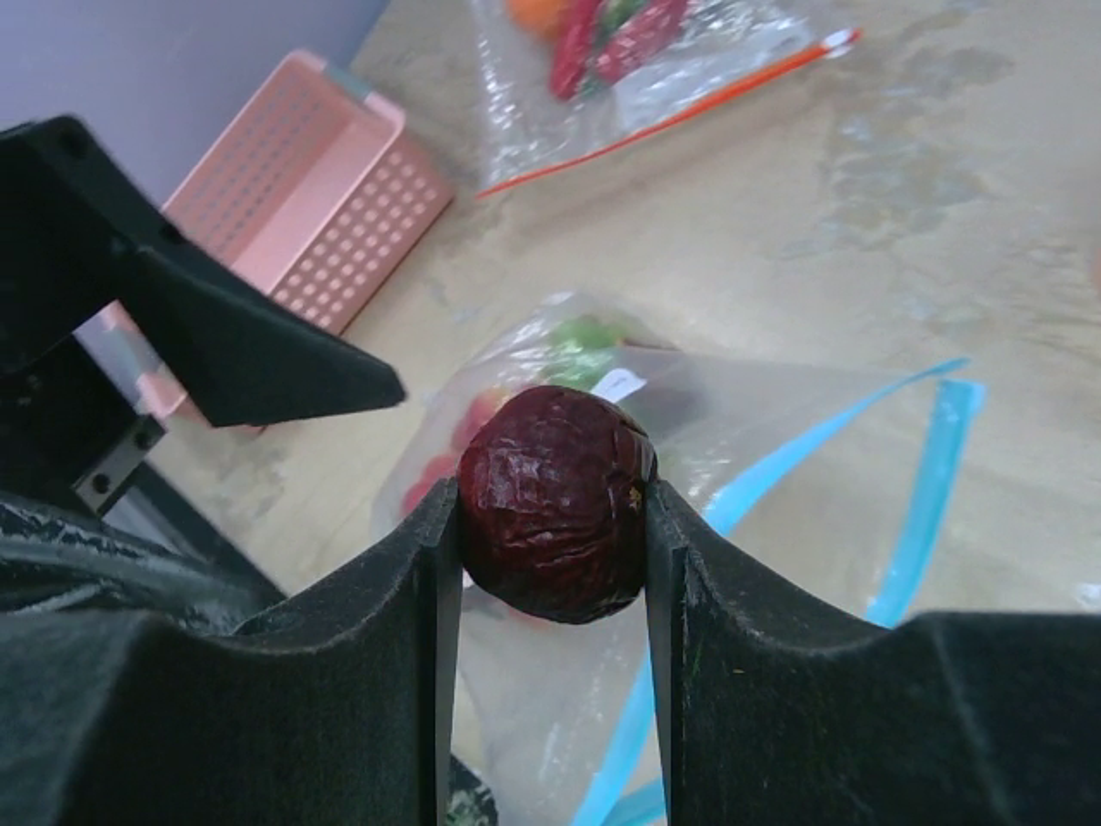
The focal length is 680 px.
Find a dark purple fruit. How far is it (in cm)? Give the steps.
Location: (559, 465)
Edge pixels: (541, 616), (566, 389)
Apparent span = sqrt((566 - 541)^2 + (616 - 389)^2) = 228 px
Actual span ≈ 4.5 cm
Depth = focal length * actual span / apparent span = 680 * 4.5 / 228 = 13.4 cm
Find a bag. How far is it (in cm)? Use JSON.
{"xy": [804, 463], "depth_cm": 37.3}
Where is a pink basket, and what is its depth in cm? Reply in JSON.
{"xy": [315, 193], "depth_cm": 65.1}
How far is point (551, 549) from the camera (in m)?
0.12
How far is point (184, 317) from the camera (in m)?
0.20
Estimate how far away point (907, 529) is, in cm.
34.0
